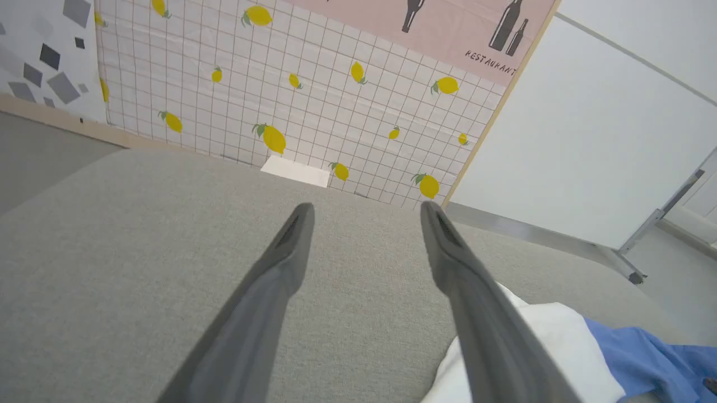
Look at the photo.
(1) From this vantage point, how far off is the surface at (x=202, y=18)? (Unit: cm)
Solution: Approximately 75.0 cm
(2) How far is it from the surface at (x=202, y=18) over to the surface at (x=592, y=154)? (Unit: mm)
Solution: Approximately 1535 mm
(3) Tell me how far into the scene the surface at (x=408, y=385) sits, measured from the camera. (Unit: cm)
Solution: Approximately 24.0 cm
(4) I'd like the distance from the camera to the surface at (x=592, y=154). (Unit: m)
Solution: Approximately 1.143 m
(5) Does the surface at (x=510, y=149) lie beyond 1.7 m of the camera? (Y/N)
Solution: N
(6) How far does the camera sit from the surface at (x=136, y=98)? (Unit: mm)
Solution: Approximately 863 mm
